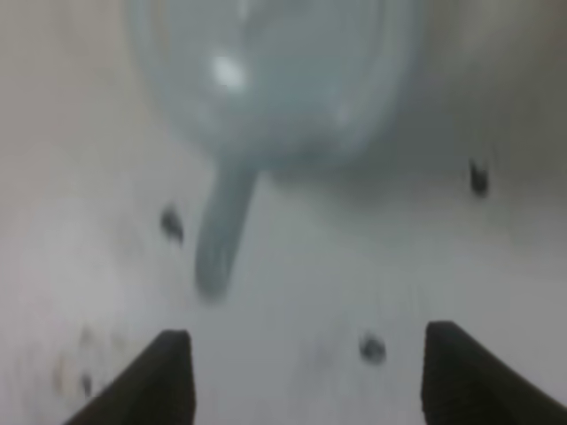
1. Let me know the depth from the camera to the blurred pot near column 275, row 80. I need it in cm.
18.7 centimeters.
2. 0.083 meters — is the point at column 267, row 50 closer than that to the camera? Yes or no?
No.
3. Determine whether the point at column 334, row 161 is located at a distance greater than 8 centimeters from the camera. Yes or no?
Yes.
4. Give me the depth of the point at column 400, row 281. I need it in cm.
19.9 centimeters.
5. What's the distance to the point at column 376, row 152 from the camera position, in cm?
19.1 centimeters.
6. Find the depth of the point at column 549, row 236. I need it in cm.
19.4 centimeters.
